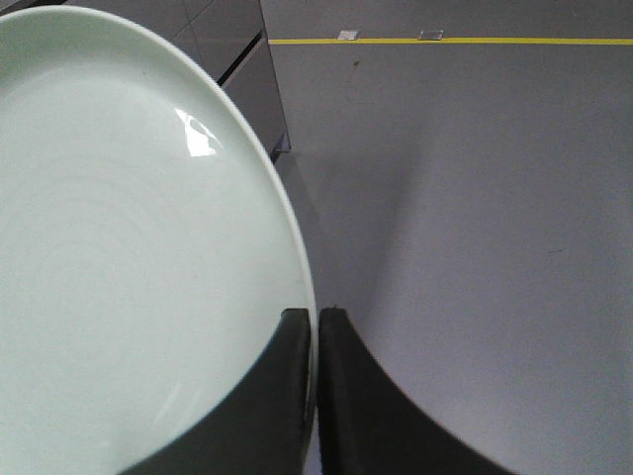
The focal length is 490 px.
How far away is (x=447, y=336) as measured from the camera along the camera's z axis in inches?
49.57

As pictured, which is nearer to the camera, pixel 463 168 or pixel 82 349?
pixel 82 349

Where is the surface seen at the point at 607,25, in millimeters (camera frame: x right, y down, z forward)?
(1365, -923, 2306)

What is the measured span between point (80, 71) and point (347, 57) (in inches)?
97.14

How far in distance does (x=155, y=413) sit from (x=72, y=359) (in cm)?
3.6

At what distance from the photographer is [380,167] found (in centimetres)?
181.1

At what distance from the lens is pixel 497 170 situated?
1.69 meters

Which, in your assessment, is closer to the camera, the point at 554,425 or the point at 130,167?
the point at 130,167

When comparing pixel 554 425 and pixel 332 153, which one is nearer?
pixel 554 425

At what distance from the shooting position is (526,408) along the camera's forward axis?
109.8 centimetres

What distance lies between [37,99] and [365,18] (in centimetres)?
289.2

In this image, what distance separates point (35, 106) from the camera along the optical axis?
18.3cm

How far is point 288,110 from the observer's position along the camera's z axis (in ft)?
7.29

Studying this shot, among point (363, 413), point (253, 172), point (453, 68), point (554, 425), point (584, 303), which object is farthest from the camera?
point (453, 68)

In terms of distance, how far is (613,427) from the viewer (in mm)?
1039

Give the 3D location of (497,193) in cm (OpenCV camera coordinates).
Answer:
(59.7, -9.5, 161.1)

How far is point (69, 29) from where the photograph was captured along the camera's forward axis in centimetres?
16.8

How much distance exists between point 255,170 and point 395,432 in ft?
0.36

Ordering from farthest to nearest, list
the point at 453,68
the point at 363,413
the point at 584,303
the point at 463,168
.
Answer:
the point at 453,68, the point at 463,168, the point at 584,303, the point at 363,413

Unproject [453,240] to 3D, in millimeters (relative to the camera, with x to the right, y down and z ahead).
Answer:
(419, 57, 1494)

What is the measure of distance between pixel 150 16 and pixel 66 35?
3.483 feet

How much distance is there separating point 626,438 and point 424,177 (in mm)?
968

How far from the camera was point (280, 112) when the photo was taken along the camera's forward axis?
6.007 ft
